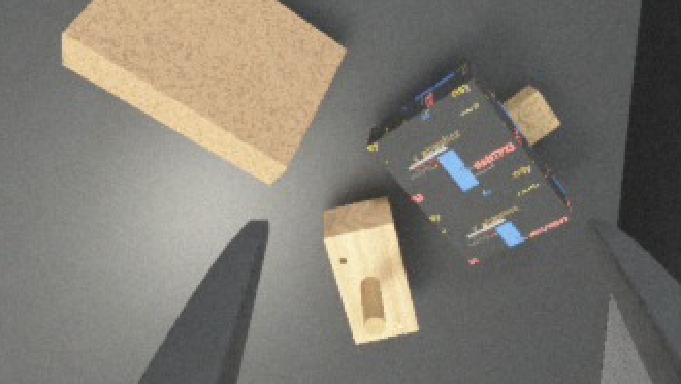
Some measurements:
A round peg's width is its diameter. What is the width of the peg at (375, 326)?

about 21 millimetres

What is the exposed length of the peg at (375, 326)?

about 63 millimetres

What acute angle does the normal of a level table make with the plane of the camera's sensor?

about 64 deg

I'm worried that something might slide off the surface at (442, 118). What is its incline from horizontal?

about 14 deg

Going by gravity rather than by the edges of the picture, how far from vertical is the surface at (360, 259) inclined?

about 90 deg

